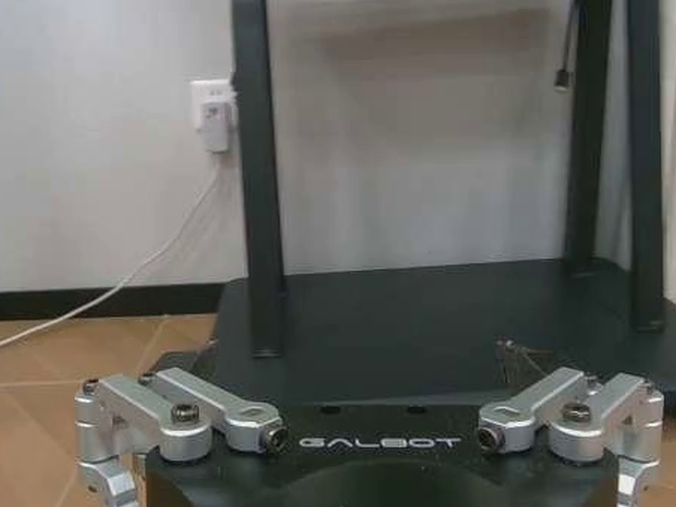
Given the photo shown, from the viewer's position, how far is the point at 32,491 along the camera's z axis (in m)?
0.681

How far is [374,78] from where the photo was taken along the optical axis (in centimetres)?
99.2

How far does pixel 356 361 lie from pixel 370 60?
519 millimetres

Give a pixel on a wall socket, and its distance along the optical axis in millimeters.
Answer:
(213, 108), 974 millimeters

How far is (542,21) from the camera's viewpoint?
0.971m

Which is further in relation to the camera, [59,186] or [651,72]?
[59,186]

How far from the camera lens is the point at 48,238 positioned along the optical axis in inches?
42.15

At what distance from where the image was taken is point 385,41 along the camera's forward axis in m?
0.972

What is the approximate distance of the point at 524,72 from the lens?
3.271ft

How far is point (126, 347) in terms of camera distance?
1.002 metres

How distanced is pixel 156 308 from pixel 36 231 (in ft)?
0.856

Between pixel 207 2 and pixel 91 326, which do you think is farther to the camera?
pixel 91 326

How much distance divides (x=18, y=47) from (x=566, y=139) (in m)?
0.965

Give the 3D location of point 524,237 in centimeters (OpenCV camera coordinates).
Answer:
(34.7, -3.2, 109.4)

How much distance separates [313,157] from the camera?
1.034 m

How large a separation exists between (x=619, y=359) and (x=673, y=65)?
0.461m

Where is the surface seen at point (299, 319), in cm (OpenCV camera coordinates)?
(-5.7, 9.7, 88.0)

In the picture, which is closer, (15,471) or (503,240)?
(15,471)
